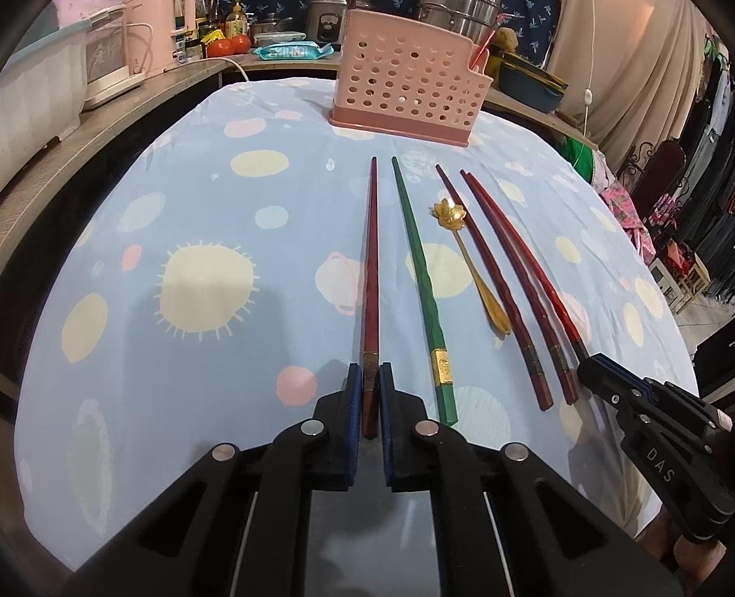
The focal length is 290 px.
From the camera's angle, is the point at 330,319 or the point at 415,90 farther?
the point at 415,90

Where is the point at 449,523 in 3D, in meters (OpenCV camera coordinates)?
(0.016, 0.044, 0.042)

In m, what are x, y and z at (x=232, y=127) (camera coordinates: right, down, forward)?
(-0.155, -0.195, 0.263)

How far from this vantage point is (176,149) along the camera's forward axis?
0.23 m

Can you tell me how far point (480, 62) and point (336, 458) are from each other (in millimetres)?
436

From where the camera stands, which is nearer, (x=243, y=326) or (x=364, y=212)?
(x=243, y=326)

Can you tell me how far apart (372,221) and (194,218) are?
0.426ft

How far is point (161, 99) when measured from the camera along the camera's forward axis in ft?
0.87

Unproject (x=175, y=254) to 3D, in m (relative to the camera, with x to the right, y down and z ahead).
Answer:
(-0.124, -0.028, 0.156)

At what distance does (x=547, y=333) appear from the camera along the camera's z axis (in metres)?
0.17

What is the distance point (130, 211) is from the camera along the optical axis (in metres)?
0.17

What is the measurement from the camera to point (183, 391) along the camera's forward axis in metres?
0.11

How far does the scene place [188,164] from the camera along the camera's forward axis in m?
0.21

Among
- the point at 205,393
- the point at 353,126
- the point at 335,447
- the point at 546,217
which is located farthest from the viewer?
the point at 353,126

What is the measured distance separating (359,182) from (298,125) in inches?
5.26

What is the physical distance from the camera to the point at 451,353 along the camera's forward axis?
0.492 feet

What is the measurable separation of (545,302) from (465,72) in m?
0.27

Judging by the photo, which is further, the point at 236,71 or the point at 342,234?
the point at 236,71

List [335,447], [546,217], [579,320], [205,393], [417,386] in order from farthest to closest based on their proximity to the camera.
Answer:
[546,217], [579,320], [417,386], [205,393], [335,447]

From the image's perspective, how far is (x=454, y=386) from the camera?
139 mm

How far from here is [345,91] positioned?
26.2 centimetres

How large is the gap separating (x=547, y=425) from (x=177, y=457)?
0.628ft

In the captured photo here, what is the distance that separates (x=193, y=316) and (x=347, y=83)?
0.28m
